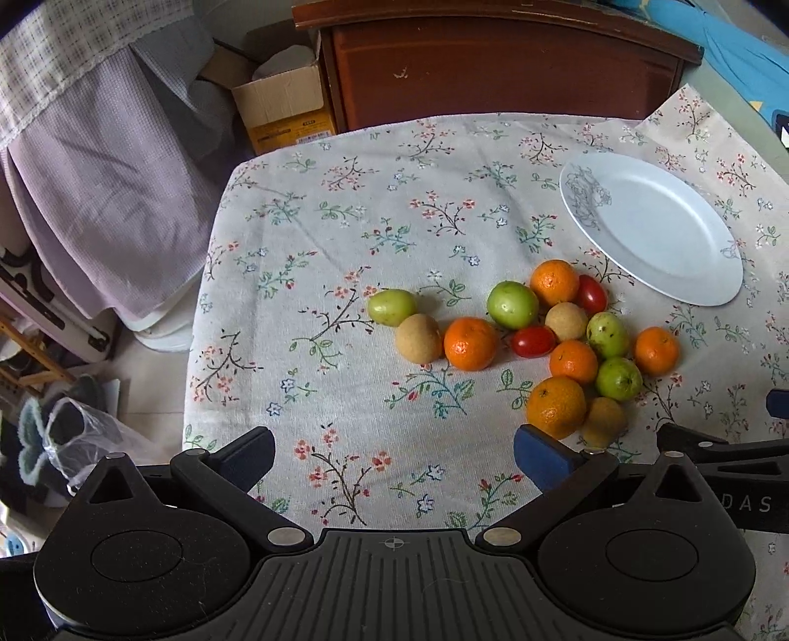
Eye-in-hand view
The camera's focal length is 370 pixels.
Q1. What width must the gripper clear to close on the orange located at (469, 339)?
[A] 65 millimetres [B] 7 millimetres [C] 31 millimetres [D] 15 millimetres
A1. C

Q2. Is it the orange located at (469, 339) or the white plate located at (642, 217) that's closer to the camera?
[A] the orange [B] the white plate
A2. A

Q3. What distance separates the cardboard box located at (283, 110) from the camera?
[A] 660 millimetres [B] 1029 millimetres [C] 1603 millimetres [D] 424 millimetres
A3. D

